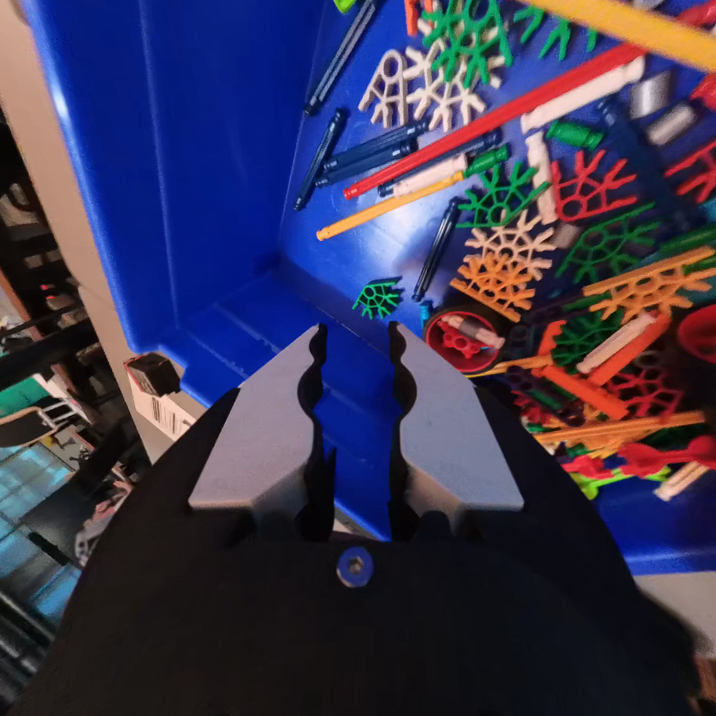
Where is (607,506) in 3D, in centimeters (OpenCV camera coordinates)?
(14.8, 8.8, 17.8)

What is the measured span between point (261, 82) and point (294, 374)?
0.12m

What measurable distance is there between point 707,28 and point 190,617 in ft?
0.60

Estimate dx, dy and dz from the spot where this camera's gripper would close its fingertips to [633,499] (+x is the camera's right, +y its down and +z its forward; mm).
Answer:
(154, 95, 17)

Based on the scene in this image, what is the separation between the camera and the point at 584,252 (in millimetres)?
126

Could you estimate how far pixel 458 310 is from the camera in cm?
15.1

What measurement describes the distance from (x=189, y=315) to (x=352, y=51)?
0.499ft

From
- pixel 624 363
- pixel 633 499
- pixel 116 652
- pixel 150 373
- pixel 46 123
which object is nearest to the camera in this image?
pixel 116 652

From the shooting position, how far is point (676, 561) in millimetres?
141

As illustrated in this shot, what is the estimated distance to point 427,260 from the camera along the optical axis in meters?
0.16

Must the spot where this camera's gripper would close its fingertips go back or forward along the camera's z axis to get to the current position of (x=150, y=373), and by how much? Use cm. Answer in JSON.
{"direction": "forward", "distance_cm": 24.1}

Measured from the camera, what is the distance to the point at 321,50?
0.13 m

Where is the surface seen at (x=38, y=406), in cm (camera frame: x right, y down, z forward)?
(-221.8, 33.8, 208.9)

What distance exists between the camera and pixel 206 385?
0.539 feet

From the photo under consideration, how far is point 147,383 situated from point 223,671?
44.9 centimetres

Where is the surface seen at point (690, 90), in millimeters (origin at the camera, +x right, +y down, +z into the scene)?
(101, -82, 91)

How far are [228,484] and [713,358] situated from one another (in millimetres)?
156

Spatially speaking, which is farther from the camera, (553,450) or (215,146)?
(553,450)

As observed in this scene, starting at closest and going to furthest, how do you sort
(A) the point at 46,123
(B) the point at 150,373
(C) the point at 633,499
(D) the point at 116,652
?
(D) the point at 116,652 < (C) the point at 633,499 < (A) the point at 46,123 < (B) the point at 150,373

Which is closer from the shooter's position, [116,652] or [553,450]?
[116,652]

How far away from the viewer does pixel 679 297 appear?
0.12 m

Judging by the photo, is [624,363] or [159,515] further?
[624,363]

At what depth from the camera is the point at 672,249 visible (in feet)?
0.36

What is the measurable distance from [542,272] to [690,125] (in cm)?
5.9

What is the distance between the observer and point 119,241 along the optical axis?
0.393ft

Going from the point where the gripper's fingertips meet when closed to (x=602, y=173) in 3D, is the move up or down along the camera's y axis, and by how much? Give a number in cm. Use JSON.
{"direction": "up", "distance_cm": 5.3}

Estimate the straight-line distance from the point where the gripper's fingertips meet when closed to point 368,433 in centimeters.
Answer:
6.9
